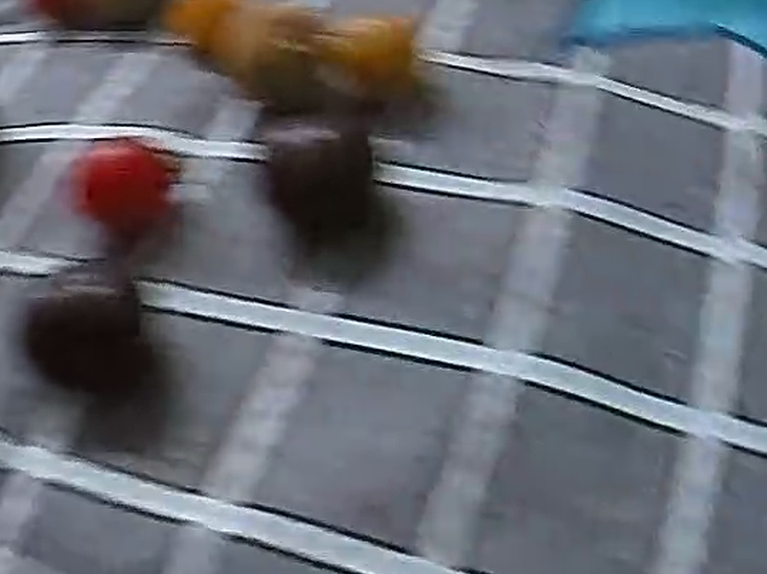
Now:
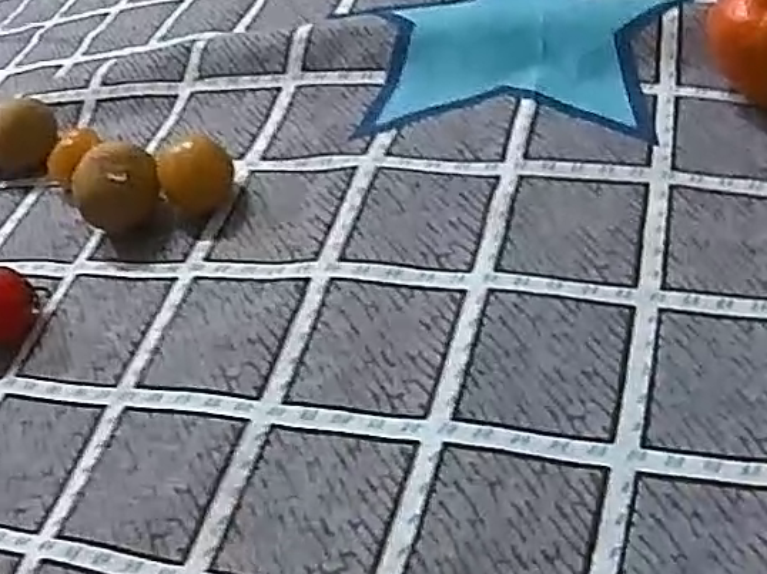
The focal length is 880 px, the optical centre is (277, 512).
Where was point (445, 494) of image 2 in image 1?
[723, 501]
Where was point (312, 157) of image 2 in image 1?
[508, 60]
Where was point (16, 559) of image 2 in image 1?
[174, 526]
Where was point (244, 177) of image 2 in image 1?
[422, 69]
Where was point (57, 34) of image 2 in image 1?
out of view
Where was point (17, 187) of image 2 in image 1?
[116, 40]
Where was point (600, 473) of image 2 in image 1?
out of view
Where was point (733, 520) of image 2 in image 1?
out of view
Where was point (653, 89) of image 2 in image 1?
out of view
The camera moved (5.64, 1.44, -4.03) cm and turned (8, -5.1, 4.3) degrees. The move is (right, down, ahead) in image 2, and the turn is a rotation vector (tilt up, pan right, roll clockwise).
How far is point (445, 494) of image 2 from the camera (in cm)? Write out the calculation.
Match in image 1: (723, 501)
Lens distortion: too large to triangulate
Depth ≈ 16.9 cm
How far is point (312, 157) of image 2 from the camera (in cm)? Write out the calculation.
Match in image 1: (508, 60)
Lens distortion: too large to triangulate
Depth ≈ 23.8 cm
